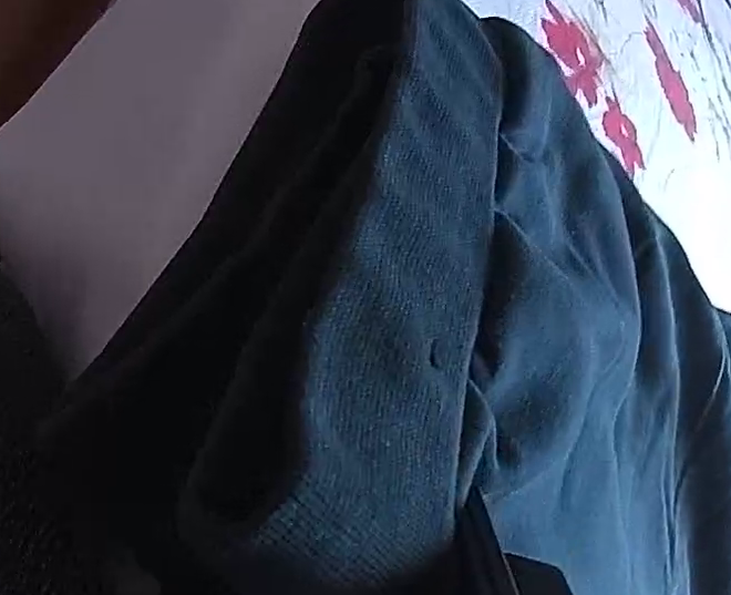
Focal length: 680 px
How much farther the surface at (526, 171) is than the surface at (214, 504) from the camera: 2.6 inches.
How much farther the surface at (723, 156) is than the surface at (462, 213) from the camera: 18.3 inches.
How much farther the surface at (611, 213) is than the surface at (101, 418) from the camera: 3.6 inches.
